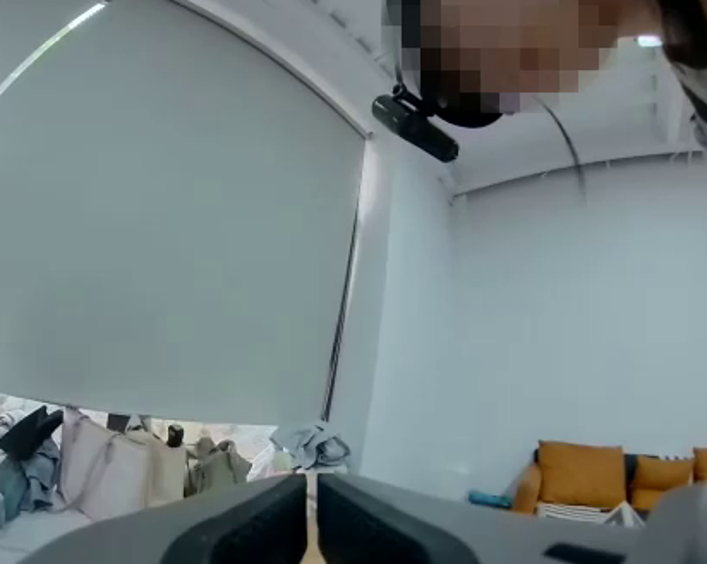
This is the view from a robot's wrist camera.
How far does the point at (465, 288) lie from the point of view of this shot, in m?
2.19m.
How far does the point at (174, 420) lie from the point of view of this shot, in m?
0.64m.
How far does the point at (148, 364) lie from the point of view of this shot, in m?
0.63m.
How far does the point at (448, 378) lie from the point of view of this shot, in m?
1.89m.
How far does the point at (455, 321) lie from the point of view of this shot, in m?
2.12m.
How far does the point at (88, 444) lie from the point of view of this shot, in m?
0.34m.
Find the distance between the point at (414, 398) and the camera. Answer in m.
1.40m.
